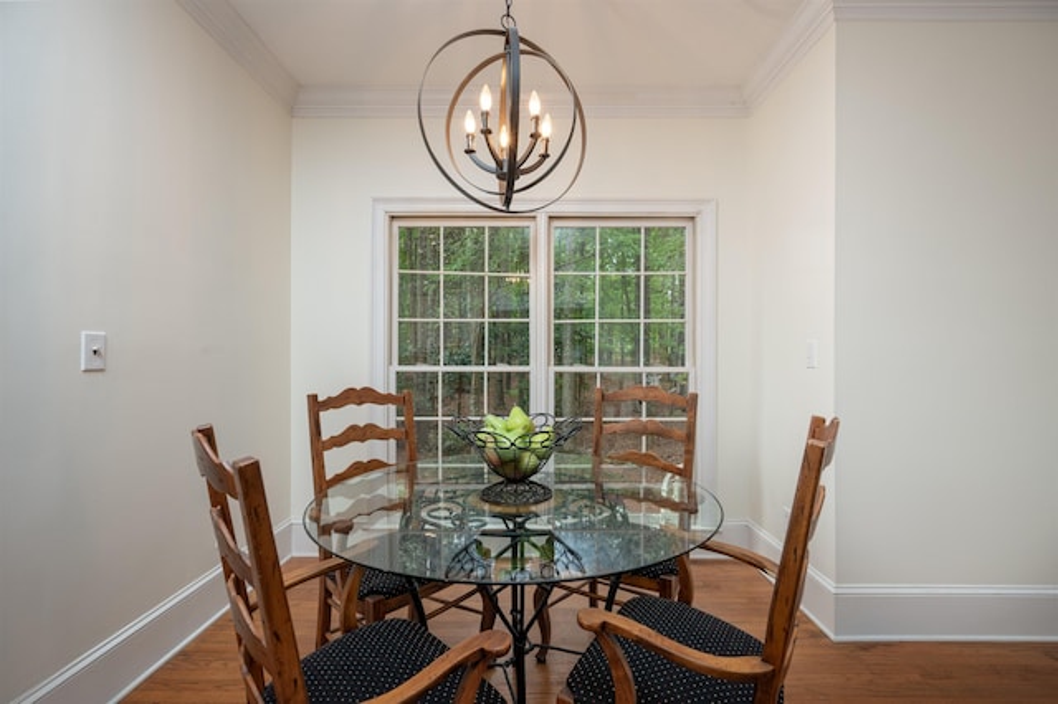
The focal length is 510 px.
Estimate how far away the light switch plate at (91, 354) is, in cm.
177.2
